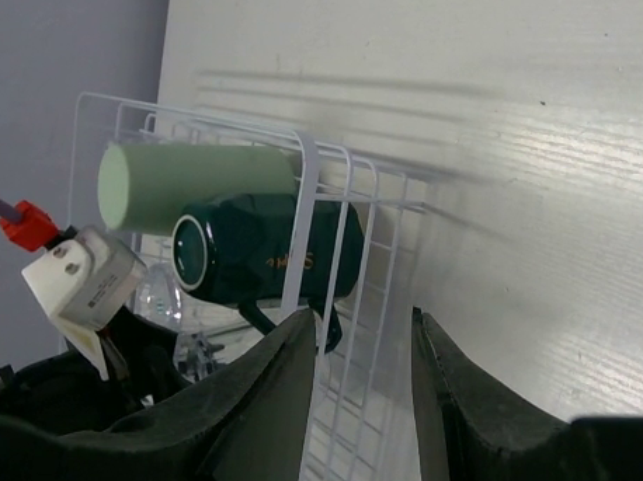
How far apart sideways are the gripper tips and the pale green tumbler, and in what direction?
left by 6.0 inches
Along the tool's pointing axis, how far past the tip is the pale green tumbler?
7.6 inches
